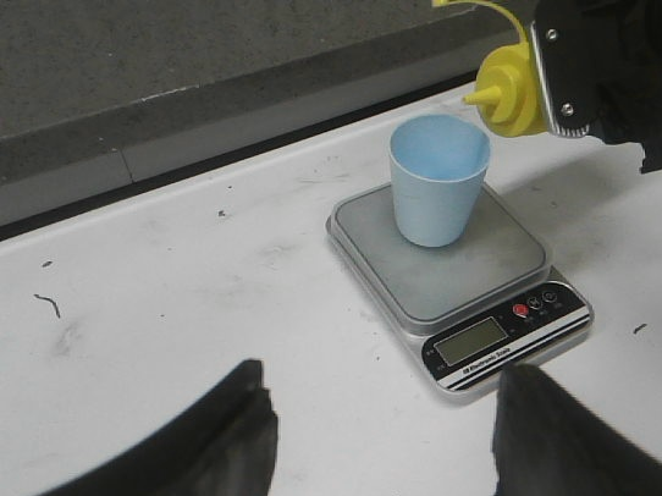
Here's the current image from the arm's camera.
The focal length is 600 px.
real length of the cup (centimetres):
9.9
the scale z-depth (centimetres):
45.3
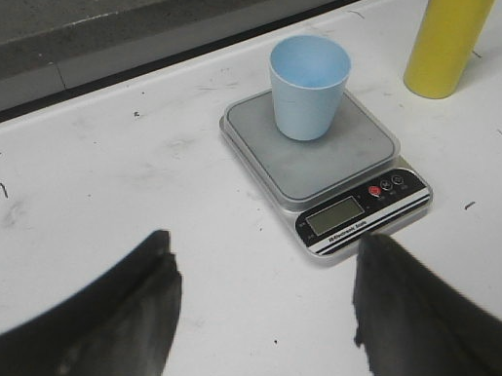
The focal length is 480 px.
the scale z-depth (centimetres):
45.3
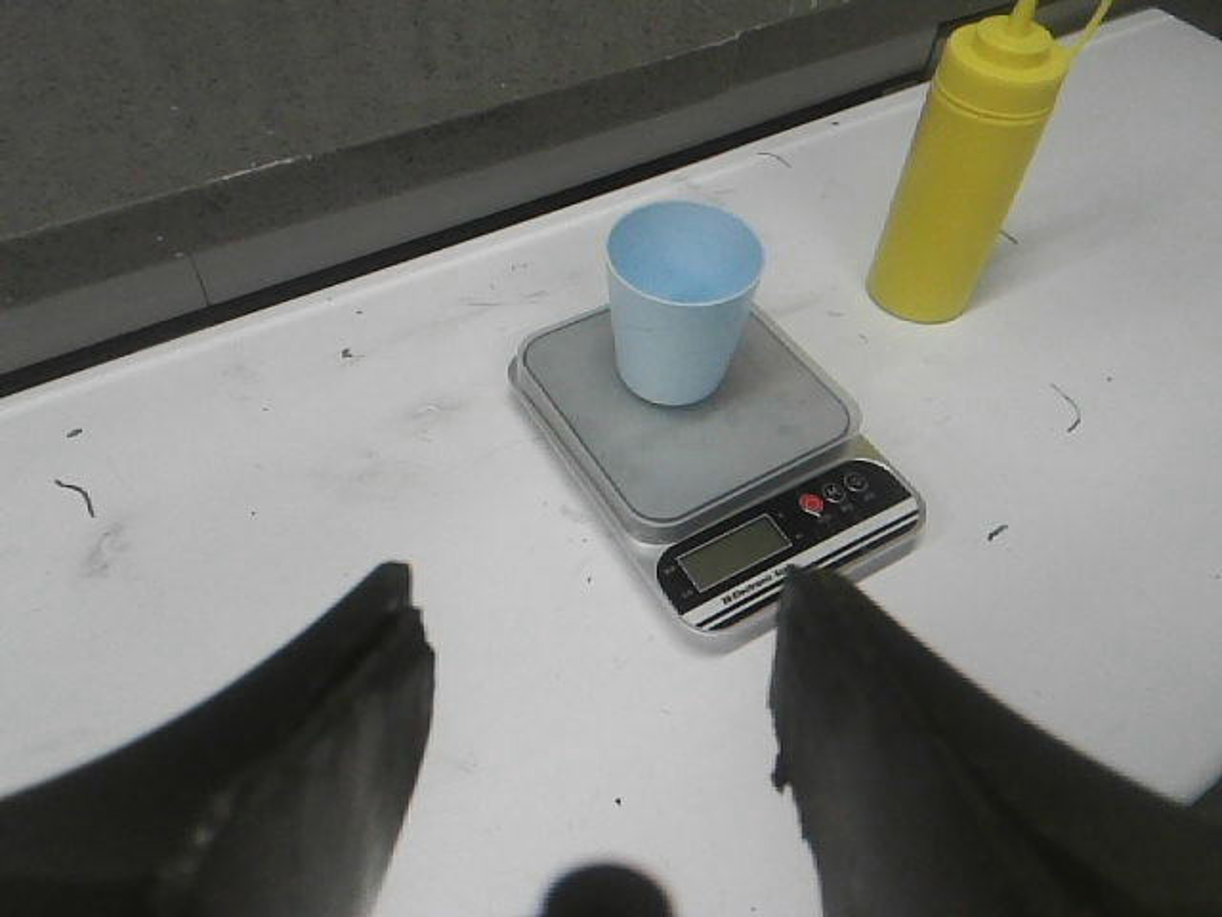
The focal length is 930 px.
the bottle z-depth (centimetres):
44.9
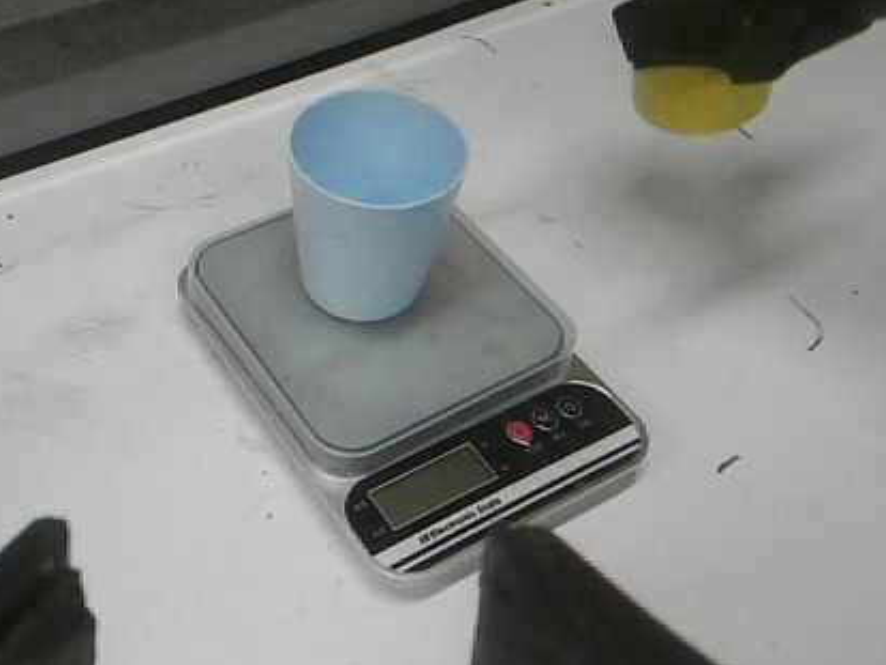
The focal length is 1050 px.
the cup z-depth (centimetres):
46.8
